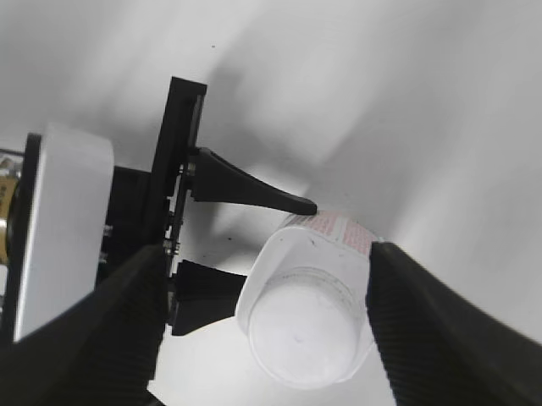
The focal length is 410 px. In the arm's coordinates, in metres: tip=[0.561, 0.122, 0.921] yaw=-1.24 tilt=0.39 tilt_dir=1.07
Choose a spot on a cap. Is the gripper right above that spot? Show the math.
Cap: pixel (301, 334)
Where the gripper would land: (299, 233)
Offset right in the image ≈ 0.006 m
Offset up in the image ≈ -0.028 m
Image right, in the arm's axes = (cos(yaw), sin(yaw)) = (cos(-1.24), sin(-1.24)) = (0.325, -0.946)
Image up, in the arm's axes = (-sin(yaw), cos(yaw)) = (0.946, 0.325)
Move = offset right * image right + offset up * image up = 0.006 * (0.325, -0.946) + (-0.028) * (0.946, 0.325) = (-0.025, -0.015) m
Target = tip + move = (0.561, 0.122) + (-0.025, -0.015) = (0.536, 0.107) m
Distance to move = sqrt((-0.025)^2 + (-0.015)^2) = 0.029 m
Lined up (within 0.02 m)? 0.029 >= 0.02, so no
